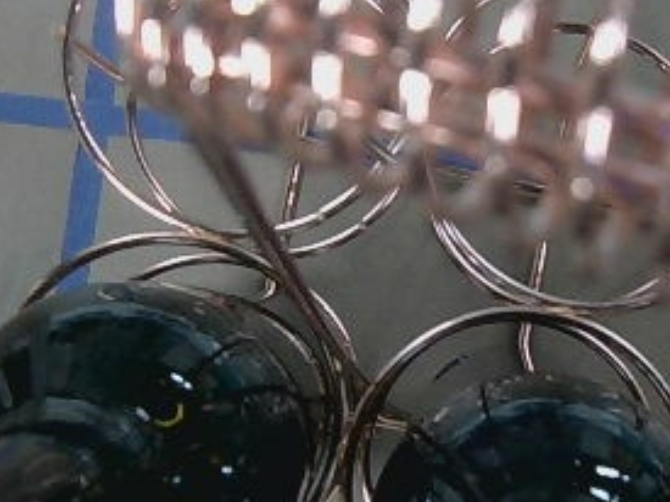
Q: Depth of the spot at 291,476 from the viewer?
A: 229 millimetres
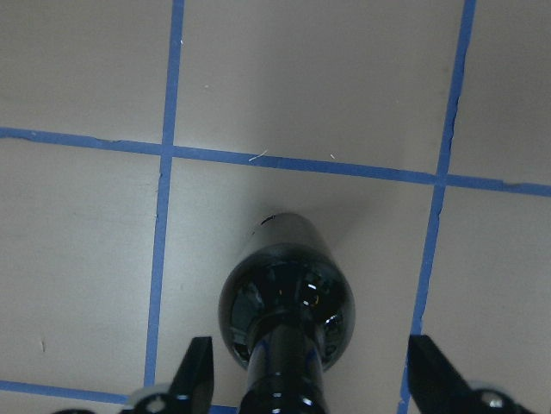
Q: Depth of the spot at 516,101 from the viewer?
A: 339 millimetres
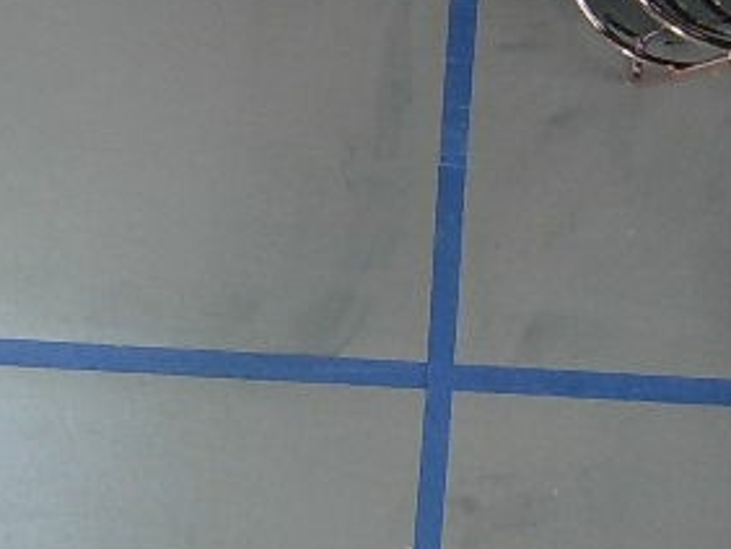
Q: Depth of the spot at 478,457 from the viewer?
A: 439 millimetres
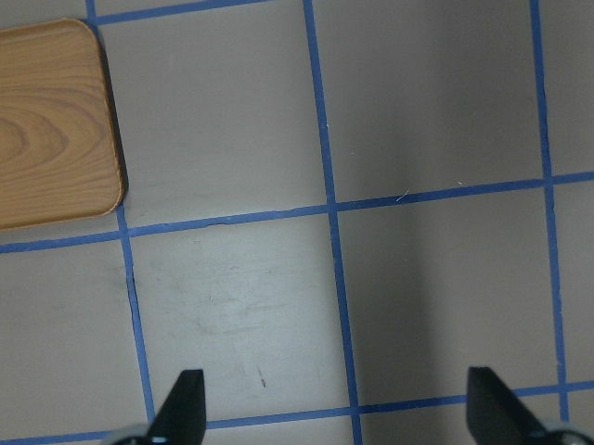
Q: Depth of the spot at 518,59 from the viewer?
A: 468 millimetres
